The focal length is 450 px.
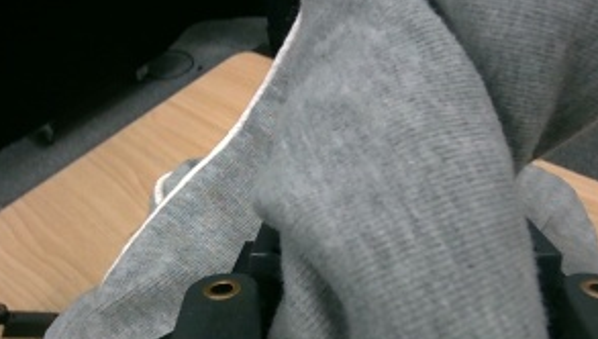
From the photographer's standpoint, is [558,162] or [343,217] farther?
[558,162]

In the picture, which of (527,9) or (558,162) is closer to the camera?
(527,9)

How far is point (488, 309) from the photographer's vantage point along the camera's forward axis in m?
0.05

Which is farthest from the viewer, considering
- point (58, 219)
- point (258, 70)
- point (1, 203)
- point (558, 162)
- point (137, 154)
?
point (1, 203)

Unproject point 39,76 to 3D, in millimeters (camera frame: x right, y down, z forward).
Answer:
(-775, -278, 1437)

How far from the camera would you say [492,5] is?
0.07 metres

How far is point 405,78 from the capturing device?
0.214 feet

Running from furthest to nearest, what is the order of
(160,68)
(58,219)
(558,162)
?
(160,68) > (558,162) > (58,219)

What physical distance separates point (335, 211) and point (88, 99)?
6.049 ft

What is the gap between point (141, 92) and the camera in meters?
1.71

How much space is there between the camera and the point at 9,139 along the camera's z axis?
146.3 centimetres

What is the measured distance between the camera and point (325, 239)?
0.06 m

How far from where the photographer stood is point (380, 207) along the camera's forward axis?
2.36 inches

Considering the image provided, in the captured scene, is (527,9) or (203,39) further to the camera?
(203,39)

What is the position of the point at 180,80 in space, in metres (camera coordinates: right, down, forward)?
(-0.429, -0.325, 1.706)

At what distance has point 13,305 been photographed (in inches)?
15.95

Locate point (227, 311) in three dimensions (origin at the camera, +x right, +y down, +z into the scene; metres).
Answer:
(-0.011, 0.022, 0.068)

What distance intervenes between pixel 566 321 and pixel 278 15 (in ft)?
5.39

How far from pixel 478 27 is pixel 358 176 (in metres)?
0.03

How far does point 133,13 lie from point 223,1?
0.37m

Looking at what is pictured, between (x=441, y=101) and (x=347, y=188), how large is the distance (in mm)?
19

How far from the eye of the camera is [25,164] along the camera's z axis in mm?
1519

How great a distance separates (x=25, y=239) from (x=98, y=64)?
123.9 centimetres
